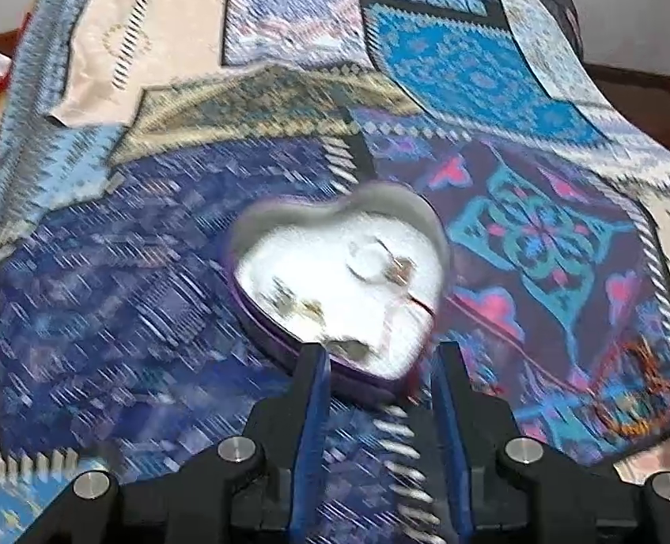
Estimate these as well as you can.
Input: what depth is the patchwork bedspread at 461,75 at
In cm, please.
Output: 52.9 cm
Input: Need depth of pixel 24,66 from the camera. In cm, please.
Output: 39.4 cm
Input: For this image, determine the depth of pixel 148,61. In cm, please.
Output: 44.0 cm
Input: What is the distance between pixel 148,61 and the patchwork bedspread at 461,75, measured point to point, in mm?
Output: 356 mm
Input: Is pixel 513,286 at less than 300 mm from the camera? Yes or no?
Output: yes
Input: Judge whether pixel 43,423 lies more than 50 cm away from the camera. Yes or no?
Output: no
